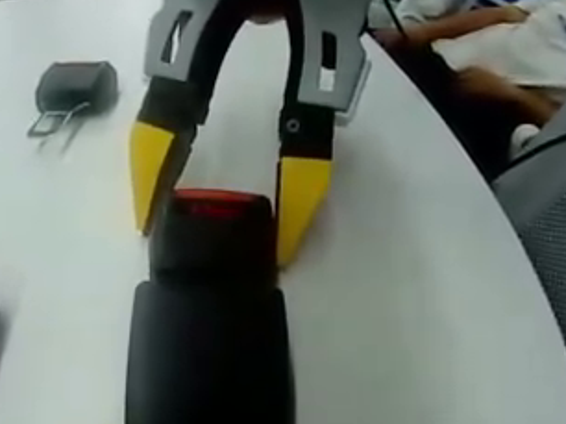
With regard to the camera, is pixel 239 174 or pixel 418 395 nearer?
pixel 418 395

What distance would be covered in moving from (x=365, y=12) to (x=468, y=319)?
15.3 cm

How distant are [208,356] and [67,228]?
109 millimetres

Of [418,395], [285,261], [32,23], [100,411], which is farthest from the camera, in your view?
[32,23]

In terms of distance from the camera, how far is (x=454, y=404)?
144 millimetres

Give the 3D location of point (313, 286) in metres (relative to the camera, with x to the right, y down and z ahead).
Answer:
(0.014, 0.033, 0.174)

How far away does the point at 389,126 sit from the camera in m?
0.303

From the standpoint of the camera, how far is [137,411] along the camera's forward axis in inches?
3.56

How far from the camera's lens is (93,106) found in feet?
0.793

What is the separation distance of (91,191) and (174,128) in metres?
0.062

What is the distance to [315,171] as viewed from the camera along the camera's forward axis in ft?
0.546

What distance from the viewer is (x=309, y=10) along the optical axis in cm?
16.0

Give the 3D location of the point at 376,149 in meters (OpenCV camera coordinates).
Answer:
(0.067, -0.045, 0.272)

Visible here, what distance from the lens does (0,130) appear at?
8.49 inches

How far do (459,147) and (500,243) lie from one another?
0.110 meters

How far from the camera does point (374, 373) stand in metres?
0.148

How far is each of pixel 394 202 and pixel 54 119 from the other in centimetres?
22.8

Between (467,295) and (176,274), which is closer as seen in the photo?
(176,274)

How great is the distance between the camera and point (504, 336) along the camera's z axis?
177 millimetres

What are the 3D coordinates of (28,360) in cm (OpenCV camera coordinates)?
(-9.4, 5.5, 11.7)

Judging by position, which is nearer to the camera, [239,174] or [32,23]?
[239,174]

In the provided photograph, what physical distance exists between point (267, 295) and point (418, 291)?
0.322 feet

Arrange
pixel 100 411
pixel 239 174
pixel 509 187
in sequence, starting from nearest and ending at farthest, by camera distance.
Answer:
pixel 100 411 < pixel 239 174 < pixel 509 187
